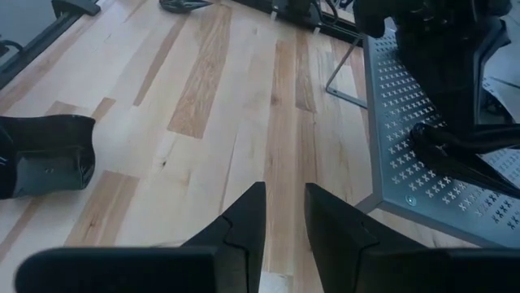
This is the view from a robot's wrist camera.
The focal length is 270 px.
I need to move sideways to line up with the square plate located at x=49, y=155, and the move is 23.1 centimetres left.
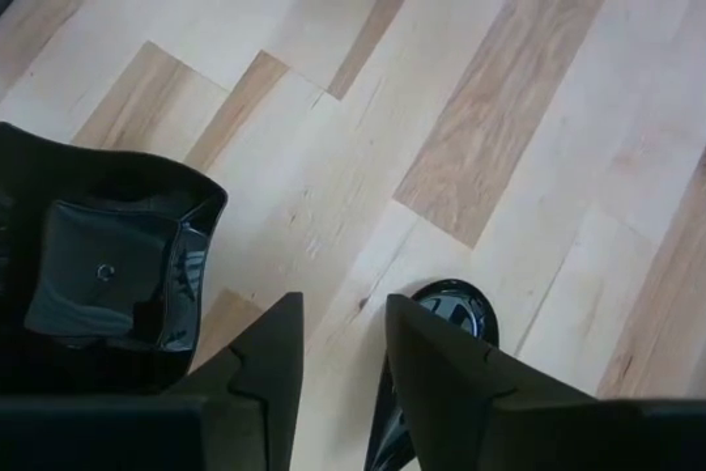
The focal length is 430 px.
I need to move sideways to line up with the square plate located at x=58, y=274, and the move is 11.1 centimetres left.
